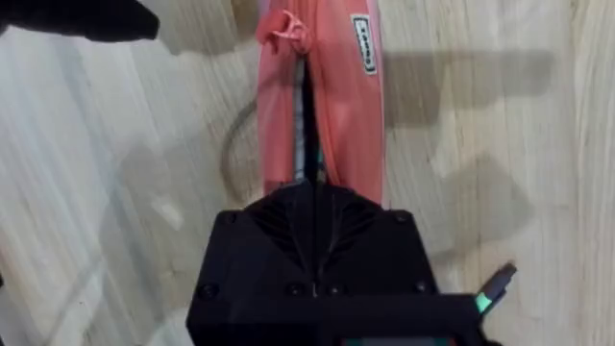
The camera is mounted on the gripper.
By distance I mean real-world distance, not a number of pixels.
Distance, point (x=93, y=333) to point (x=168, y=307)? I'd say 10.0cm.
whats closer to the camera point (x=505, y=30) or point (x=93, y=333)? Should be point (x=505, y=30).
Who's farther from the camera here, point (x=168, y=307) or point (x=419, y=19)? Looks like point (x=168, y=307).
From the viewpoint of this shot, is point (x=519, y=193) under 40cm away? yes
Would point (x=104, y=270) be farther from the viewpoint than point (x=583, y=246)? yes
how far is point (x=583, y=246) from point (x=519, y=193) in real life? The distance is about 6.7cm.
